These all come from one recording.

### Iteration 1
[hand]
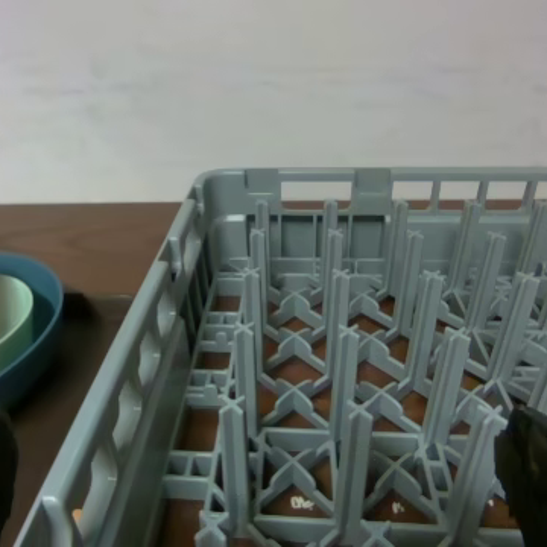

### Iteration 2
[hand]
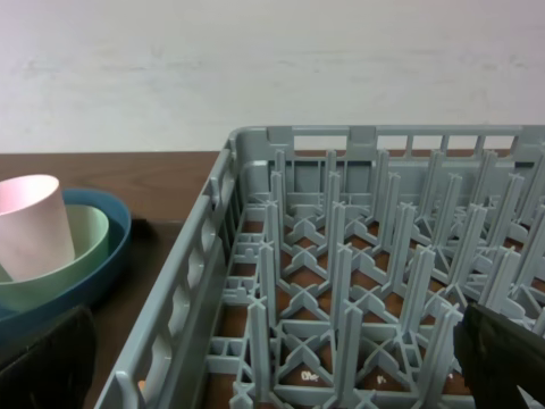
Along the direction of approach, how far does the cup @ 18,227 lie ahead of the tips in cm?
19.0 cm
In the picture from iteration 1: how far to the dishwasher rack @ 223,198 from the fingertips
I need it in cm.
35.0 cm
